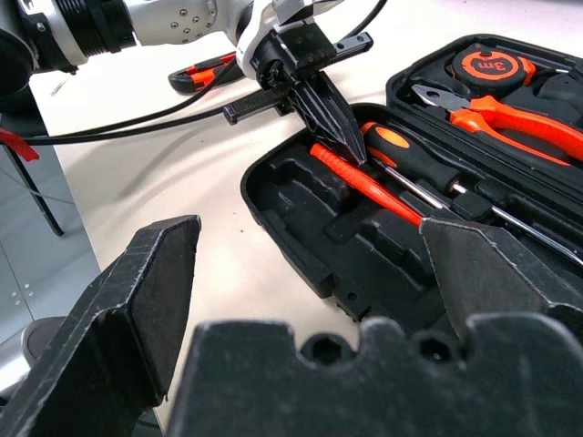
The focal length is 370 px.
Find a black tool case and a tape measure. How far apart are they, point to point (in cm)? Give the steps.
Black tool case: at (359, 255), depth ≈ 22.3 cm
Tape measure: at (495, 72), depth ≈ 29.3 cm
Gap in the image plane ≈ 18.7 cm
Depth gap = 29.3 − 22.3 = 7.0 cm
Distance = √(gap in the image plane² + depth gap²) = √(18.7² + 7.0²) = 20.0 cm
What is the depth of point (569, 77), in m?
0.28
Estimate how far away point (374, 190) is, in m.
0.24
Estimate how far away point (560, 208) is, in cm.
20.7
